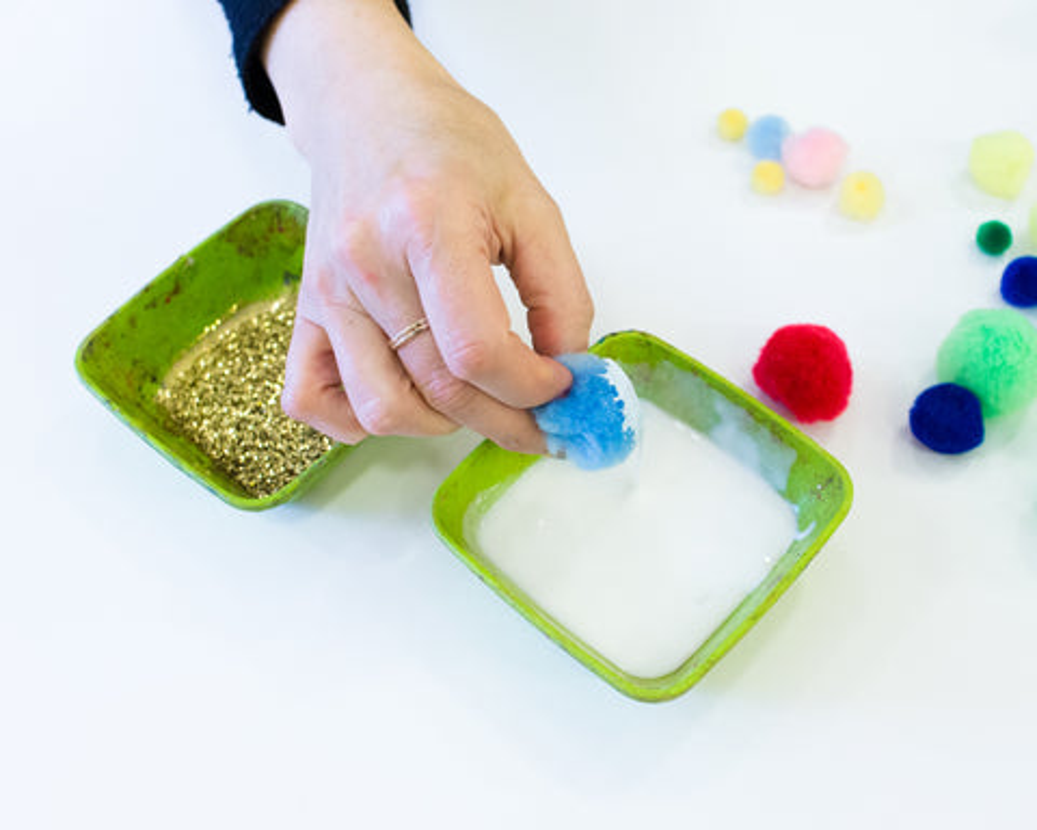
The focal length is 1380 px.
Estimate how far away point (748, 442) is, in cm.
51.5
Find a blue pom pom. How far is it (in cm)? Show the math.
Pixel: (590, 413)
Opposite edges: (584, 467), (599, 357)
Apparent span = √((599 - 584)² + (467 - 357)²) = 111 px
Physical span ≈ 3.8 cm
Depth = focal length · physical span / apparent span = 1380 · 3.8 / 111 = 47.2 cm
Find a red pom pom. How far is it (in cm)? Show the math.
Pixel: (806, 372)
Opposite edges: (772, 338), (843, 409)
Apparent span = √((843 - 772)² + (409 - 338)²) = 100 px
Physical span ≈ 3.8 cm
Depth = focal length · physical span / apparent span = 1380 · 3.8 / 100 = 52.4 cm
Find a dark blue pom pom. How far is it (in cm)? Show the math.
Pixel: (947, 418)
Opposite edges: (917, 398), (981, 442)
Apparent span = √((981 - 917)² + (442 - 398)²) = 78 px
Physical span ≈ 2.9 cm
Depth = focal length · physical span / apparent span = 1380 · 2.9 / 78 = 51.3 cm
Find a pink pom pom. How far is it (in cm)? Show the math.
Pixel: (813, 156)
Opposite edges: (785, 165), (845, 150)
Apparent span = √((845 - 785)² + (165 - 150)²) = 62 px
Physical span ≈ 2.7 cm
Depth = focal length · physical span / apparent span = 1380 · 2.7 / 62 = 60.1 cm
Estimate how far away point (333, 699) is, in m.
0.496
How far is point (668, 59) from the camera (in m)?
0.648
